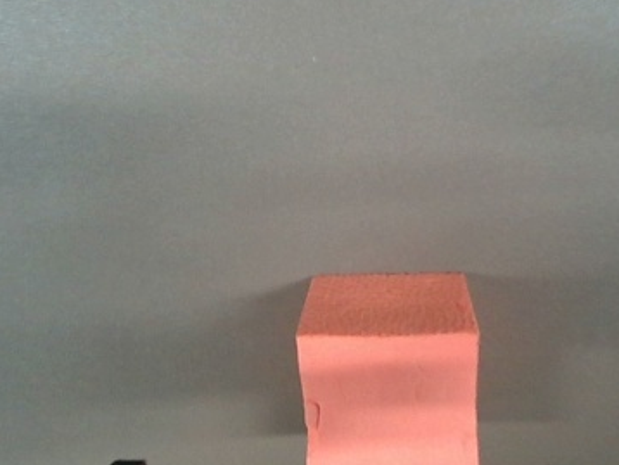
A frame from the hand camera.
What's the length of the vector from the surface at (14, 47) to the orange block located at (391, 382)?
Best guess: 17.8 centimetres.
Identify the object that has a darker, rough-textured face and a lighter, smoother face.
It is a salmon-pink block.
Tell me the distance from the viewpoint to the orange block located at (391, 382).
Depth: 21.2 centimetres.
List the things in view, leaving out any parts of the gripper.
A salmon-coloured block, a grey surface
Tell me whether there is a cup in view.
No, there isn't.
The surface at (453, 375) or the surface at (618, 336), which one's closer?
It looks like the surface at (453, 375) is nearer.
